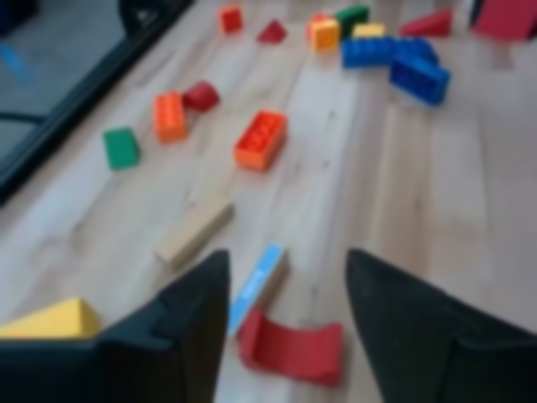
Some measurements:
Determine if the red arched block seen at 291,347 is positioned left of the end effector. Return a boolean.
False
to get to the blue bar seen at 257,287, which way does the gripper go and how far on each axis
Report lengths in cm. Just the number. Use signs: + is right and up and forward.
[-1, -8, 12]
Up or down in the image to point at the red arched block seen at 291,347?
down
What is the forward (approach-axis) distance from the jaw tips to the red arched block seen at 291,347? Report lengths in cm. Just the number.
9
